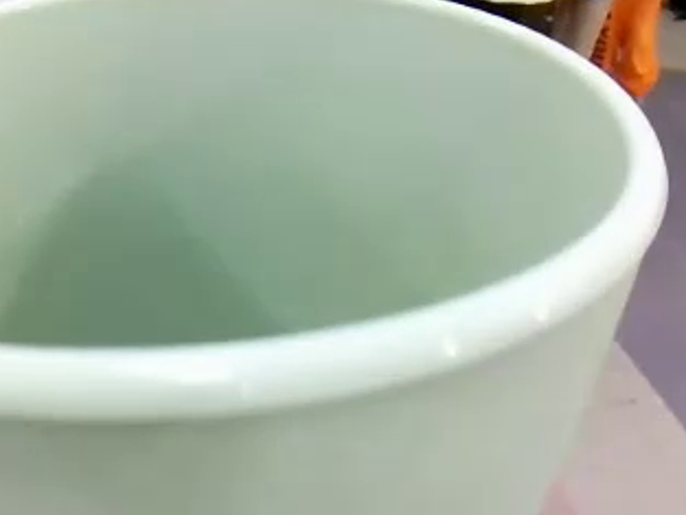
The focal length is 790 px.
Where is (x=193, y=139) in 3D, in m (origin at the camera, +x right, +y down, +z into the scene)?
(-0.022, -0.018, 0.115)

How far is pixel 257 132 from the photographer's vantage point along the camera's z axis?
0.115 meters

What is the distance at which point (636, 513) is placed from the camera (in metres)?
1.638

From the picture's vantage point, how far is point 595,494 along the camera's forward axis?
167.5cm

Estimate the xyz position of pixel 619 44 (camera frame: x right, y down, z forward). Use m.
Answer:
(1.021, -0.785, 2.735)

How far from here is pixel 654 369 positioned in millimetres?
2042

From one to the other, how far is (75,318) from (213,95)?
0.132 feet

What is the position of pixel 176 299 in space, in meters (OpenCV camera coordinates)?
(-0.026, 0.006, 0.124)

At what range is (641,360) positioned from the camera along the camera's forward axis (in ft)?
6.771

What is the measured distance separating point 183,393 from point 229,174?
0.262 feet

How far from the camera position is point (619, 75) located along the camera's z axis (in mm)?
2808

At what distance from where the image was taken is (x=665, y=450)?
5.907 ft

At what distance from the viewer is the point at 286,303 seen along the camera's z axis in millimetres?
125

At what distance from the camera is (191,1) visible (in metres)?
0.108
